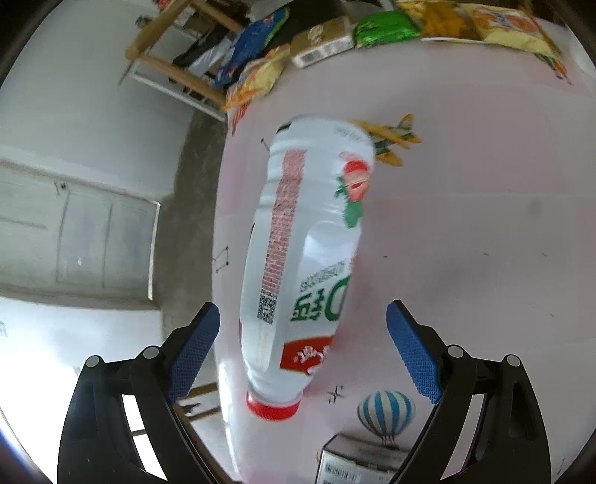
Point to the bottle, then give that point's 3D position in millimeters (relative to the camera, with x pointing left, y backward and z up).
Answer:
[302, 260], at (1, -85, -6)

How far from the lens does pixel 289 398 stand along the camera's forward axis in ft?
0.327

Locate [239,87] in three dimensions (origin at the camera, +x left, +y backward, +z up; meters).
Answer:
(0.078, -0.218, 0.189)

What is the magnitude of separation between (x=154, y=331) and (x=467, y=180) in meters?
1.795

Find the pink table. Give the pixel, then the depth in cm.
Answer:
(466, 223), 9.8 cm

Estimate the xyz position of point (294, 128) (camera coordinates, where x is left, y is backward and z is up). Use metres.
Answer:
(0.005, -0.091, 0.051)

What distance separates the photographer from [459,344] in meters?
0.090

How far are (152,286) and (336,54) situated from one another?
1824 millimetres

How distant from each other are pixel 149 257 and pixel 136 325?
1.733 ft

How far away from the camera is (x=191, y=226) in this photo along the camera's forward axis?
1162mm

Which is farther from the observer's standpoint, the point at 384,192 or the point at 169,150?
the point at 169,150

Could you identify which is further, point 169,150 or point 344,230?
point 169,150

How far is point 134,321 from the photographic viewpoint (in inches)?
46.18

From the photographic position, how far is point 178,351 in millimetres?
67

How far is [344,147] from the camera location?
8.1 cm

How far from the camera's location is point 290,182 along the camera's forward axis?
0.291ft

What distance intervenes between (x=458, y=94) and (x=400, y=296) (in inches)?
5.45

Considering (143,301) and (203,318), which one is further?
(143,301)

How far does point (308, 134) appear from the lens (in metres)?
0.086
